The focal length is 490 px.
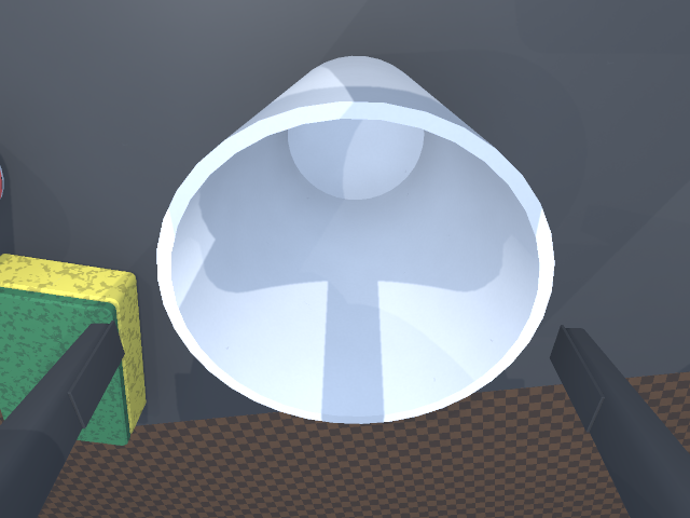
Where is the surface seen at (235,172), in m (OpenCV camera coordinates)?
(-0.030, -0.023, 0.131)

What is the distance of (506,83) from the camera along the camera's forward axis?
18.3cm

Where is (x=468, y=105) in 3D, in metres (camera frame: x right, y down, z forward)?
(0.048, -0.060, 0.188)

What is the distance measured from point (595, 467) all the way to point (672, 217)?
149.1 centimetres

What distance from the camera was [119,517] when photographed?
1638 mm

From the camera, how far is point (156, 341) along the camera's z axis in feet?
0.856

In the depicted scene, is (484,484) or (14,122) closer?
(14,122)

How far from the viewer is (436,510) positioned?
1572 mm

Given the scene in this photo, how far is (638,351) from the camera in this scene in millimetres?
257

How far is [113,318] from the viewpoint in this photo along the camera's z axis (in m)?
0.215

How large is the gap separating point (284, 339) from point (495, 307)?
60 millimetres

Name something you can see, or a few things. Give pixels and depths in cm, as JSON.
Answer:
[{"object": "sponge", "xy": [53, 324], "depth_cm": 21.5}, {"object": "cup", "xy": [355, 251], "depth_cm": 18.1}]

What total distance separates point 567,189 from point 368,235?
9.0cm

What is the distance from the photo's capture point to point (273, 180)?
175 millimetres

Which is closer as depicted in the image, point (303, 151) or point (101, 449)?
point (303, 151)

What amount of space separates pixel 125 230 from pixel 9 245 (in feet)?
0.191

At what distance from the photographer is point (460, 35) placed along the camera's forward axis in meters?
0.175

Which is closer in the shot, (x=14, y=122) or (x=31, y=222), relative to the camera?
(x=14, y=122)
